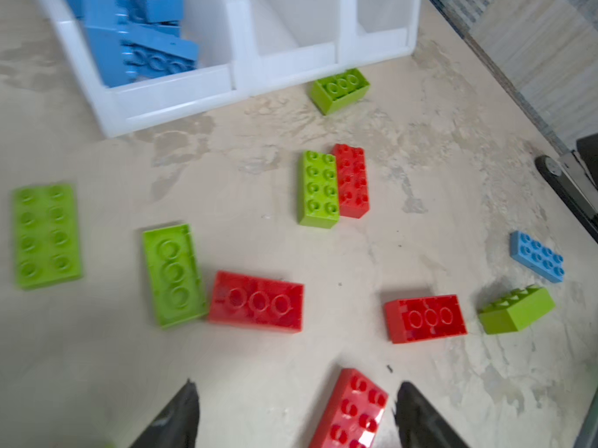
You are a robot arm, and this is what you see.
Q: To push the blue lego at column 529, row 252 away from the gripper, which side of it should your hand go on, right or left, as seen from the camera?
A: left
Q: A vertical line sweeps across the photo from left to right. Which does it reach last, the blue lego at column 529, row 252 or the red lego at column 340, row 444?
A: the blue lego
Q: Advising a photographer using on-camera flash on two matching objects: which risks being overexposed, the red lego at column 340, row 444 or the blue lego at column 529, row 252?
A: the red lego
